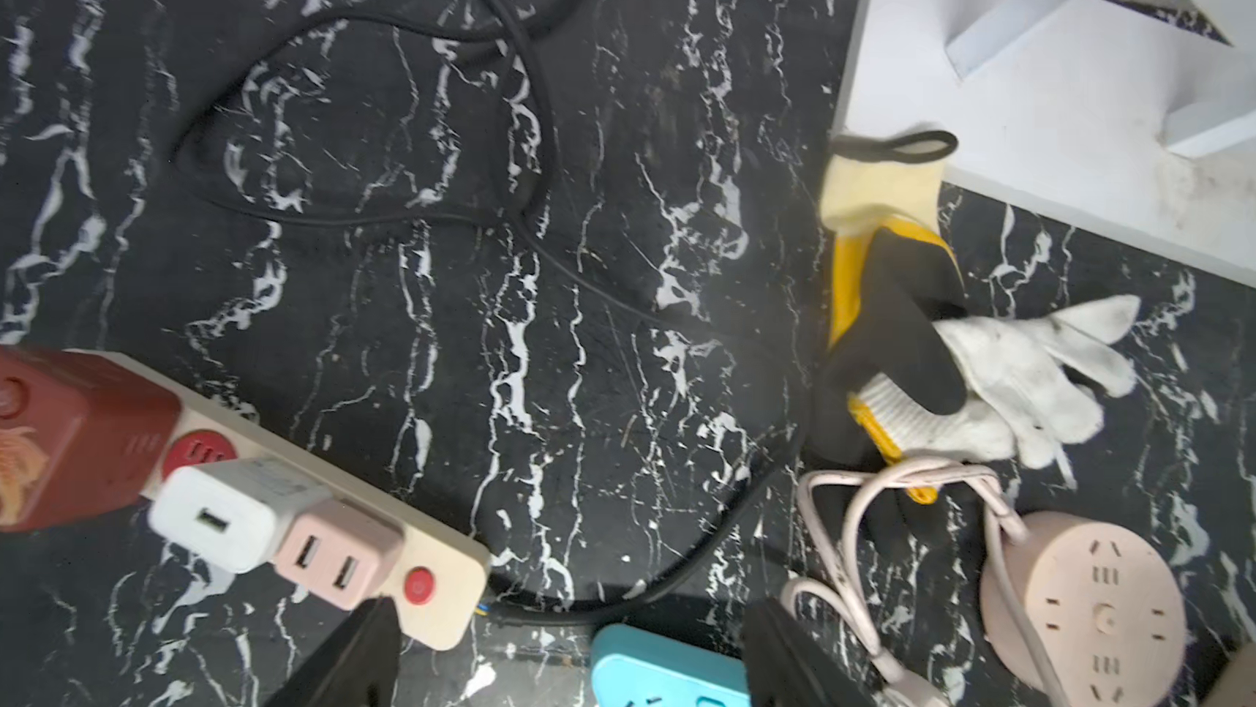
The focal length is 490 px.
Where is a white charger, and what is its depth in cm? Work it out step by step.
Position in the image: (225, 508)
Edge pixels: (174, 471), (286, 534)
Apparent span = √((286 - 174)² + (534 - 471)²) = 129 px
True span ≈ 4.8 cm
Distance = focal length · true span / apparent span = 490 · 4.8 / 129 = 18.2 cm
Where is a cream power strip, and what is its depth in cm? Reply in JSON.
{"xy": [435, 584], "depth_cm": 25.1}
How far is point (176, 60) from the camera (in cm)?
30.2
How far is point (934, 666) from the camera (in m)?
0.293
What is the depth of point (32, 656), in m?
0.261
